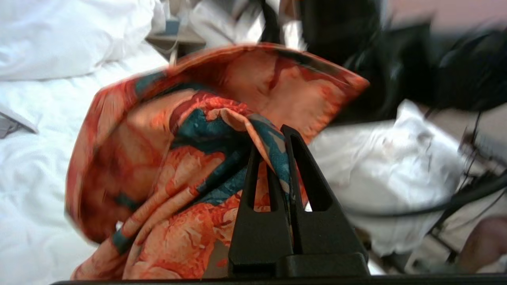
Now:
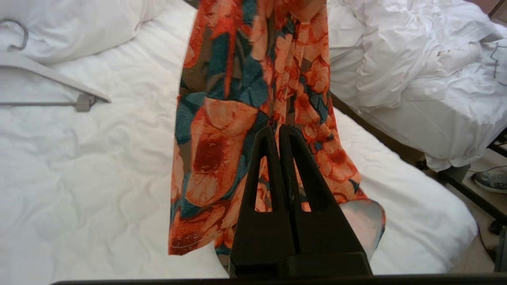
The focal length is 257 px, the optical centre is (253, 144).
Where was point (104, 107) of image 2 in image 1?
[26, 137]
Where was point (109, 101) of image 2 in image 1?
[35, 132]
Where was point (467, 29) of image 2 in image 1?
[407, 124]
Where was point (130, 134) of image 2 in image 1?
[46, 173]
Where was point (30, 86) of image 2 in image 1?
out of view
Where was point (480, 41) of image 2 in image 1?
[417, 135]
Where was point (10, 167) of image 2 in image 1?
out of view
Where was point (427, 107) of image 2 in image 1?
[373, 189]
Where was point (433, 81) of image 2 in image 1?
[379, 165]
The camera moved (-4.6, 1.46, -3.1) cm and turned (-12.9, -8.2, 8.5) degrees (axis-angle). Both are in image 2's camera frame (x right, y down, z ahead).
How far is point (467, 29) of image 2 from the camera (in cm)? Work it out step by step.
In image 1: (407, 124)
Lens distortion: small
Without the rotation = (407, 124) rotated by (12.9, 8.2, -8.5) degrees = (463, 28)
Disparity in x = 463 - 467 = -4 px, too small to triangulate
Estimated depth ≈ 115.0 cm
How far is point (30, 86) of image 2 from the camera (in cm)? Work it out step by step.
In image 1: out of view, so can't triangulate
Estimated depth ≈ 64.7 cm
